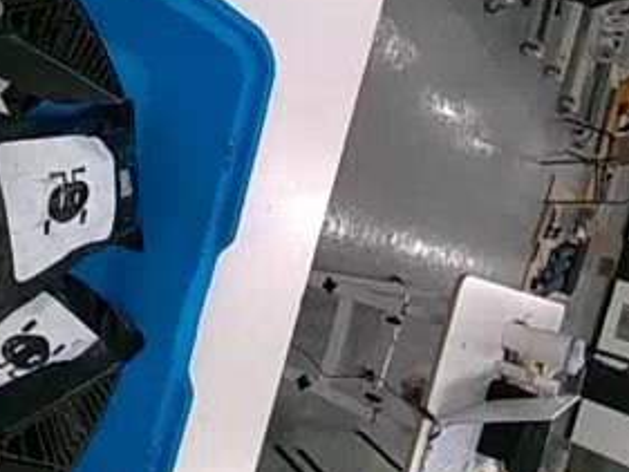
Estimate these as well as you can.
distance from pixel (509, 77) to pixel (504, 224), in feet? Answer in JSON.
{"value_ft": 3.6}
Say how far pixel (605, 318) is from pixel (540, 383). In feet, please. Answer in JSON.
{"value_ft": 27.5}
how far apart pixel (186, 88) and pixel (296, 213)
In feet, please. Answer in JSON.
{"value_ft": 0.6}
